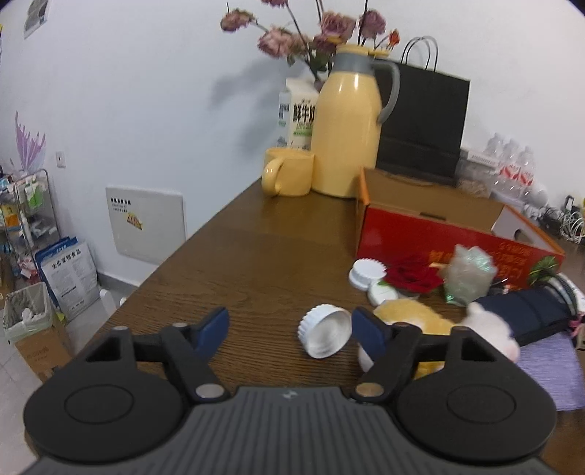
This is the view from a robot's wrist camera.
**How far off is the yellow mug @ x=288, y=171 from the spot at pixel x=338, y=253? Roughly is fine.**
Around 0.21 m.

**distance from camera to the spot at pixel x=213, y=45? Roughly is fine.**
Around 0.65 m.

**Which is at less depth: the wooden table @ x=256, y=256 or the white ridged lid @ x=323, y=334?**
The white ridged lid.

**Tell me how far into the scene the yellow mug @ x=288, y=171 sits, measured from the camera. Roughly is fine.**
Around 0.48 m.

**Give me the range from the camera to the yellow thermos @ x=347, y=131. Roughly is fine.**
Around 0.47 m.

**Tell me the distance between the yellow thermos @ x=347, y=131 and the wooden table @ x=256, y=256. Roughly is fine.**
Around 0.31 m.

**So how far away from us is the spot at pixel x=286, y=213 in this picture? Roughly is fine.**
Around 0.43 m.

**What's the distance to the spot at pixel x=338, y=253 from the camera position? Roughly is fine.**
Around 0.34 m.

